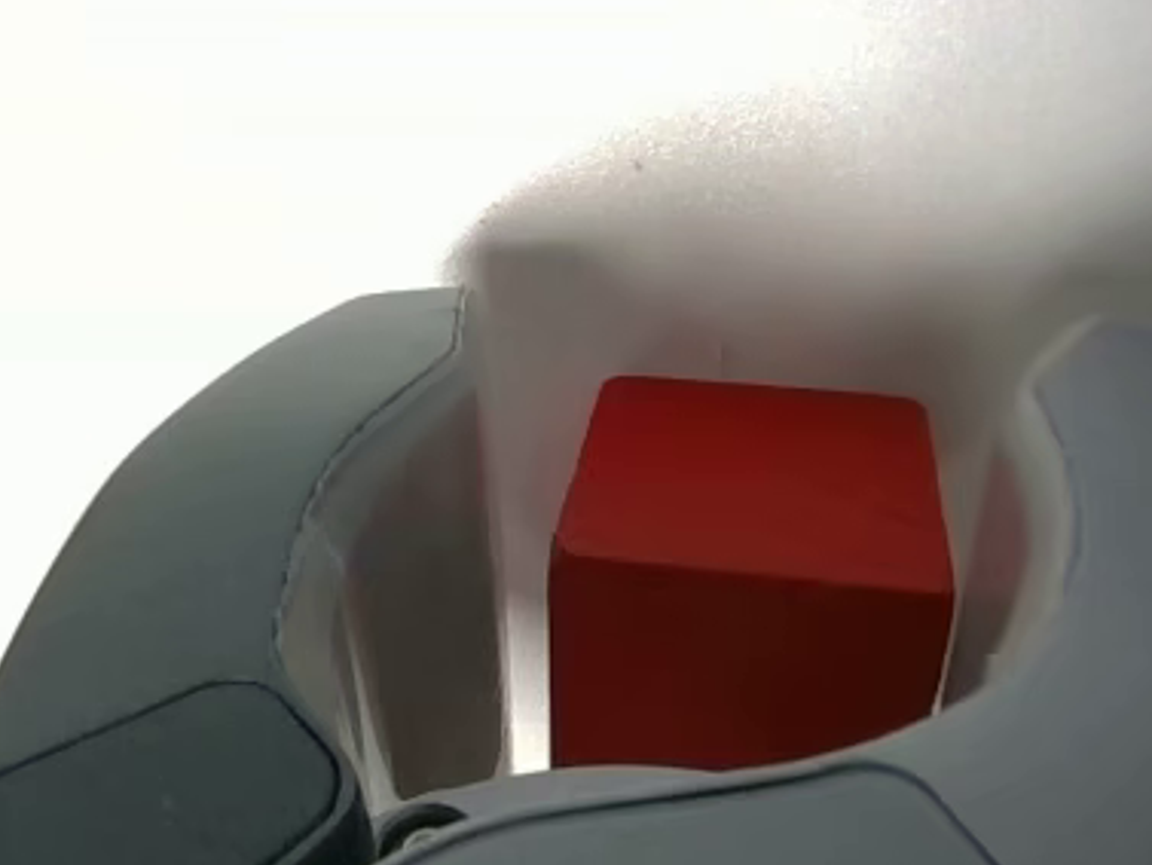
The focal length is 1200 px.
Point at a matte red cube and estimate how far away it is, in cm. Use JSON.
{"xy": [753, 563], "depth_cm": 11.4}
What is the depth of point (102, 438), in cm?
18.2
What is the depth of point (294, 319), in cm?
16.3
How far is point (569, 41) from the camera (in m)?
0.136
